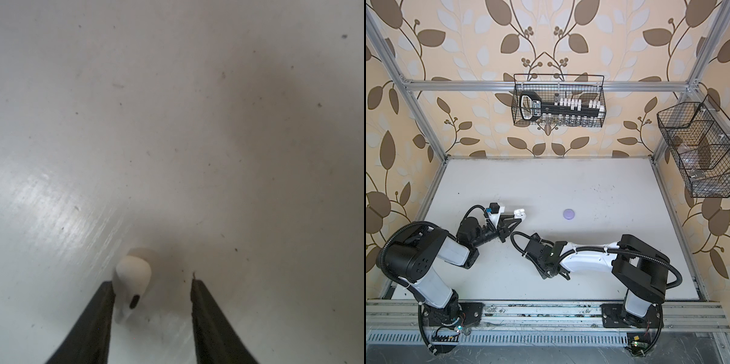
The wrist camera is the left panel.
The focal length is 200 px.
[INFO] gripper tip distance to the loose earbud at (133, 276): 0.011 metres
